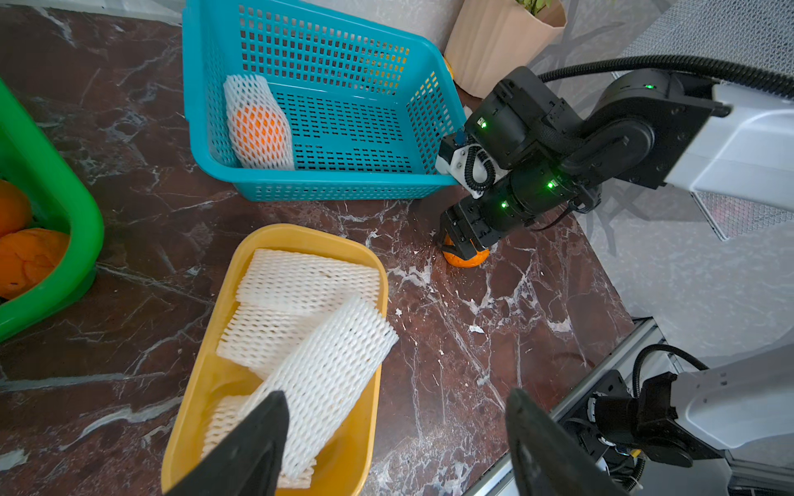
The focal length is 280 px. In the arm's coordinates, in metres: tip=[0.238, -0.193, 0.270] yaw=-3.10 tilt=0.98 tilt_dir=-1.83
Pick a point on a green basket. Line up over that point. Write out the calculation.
Green basket: at (65, 206)
Going straight down, the gripper lands at: (309, 394)
Error right in the picture ≈ -0.199 m
Error up in the picture ≈ 0.120 m
Picture right, in the arm's axes = (cos(yaw), sin(yaw)) = (cos(-3.10), sin(-3.10)) = (-0.999, -0.042)
Picture up, in the arm's axes = (-sin(yaw), cos(yaw)) = (0.042, -0.999)
Move = error right · picture right + error up · picture up = -0.199 · (-0.999, -0.042) + 0.120 · (0.042, -0.999) = (0.204, -0.112) m
Goal = tip + move = (0.238, -0.193) + (0.204, -0.112) = (0.442, -0.305) m
Distance to move = √(0.204² + (-0.112)²) = 0.233 m
Lined up before the move (within 0.02 m)? 0.233 ≥ 0.02, so no
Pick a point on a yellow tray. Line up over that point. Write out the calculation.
Yellow tray: at (301, 230)
Going straight down, the gripper lands at: (309, 394)
Error right in the picture ≈ -0.029 m
Error up in the picture ≈ 0.152 m
Picture right, in the arm's axes = (cos(yaw), sin(yaw)) = (cos(-3.10), sin(-3.10)) = (-0.999, -0.042)
Picture up, in the arm's axes = (-sin(yaw), cos(yaw)) = (0.042, -0.999)
Move = error right · picture right + error up · picture up = -0.029 · (-0.999, -0.042) + 0.152 · (0.042, -0.999) = (0.035, -0.151) m
Goal = tip + move = (0.238, -0.193) + (0.035, -0.151) = (0.273, -0.344) m
Distance to move = √(0.035² + (-0.151)²) = 0.155 m
Lined up before the move (within 0.02 m)? 0.155 ≥ 0.02, so no
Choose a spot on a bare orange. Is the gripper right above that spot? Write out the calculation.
Bare orange: at (467, 258)
Going straight down, the gripper lands at: (309, 394)
Error right in the picture ≈ 0.178 m
Error up in the picture ≈ 0.150 m
Picture right, in the arm's axes = (cos(yaw), sin(yaw)) = (cos(-3.10), sin(-3.10)) = (-0.999, -0.042)
Picture up, in the arm's axes = (-sin(yaw), cos(yaw)) = (0.042, -0.999)
Move = error right · picture right + error up · picture up = 0.178 · (-0.999, -0.042) + 0.150 · (0.042, -0.999) = (-0.172, -0.157) m
Goal = tip + move = (0.238, -0.193) + (-0.172, -0.157) = (0.066, -0.350) m
Distance to move = √((-0.172)² + (-0.157)²) = 0.233 m
Lined up (within 0.02 m)? 0.233 ≥ 0.02, so no
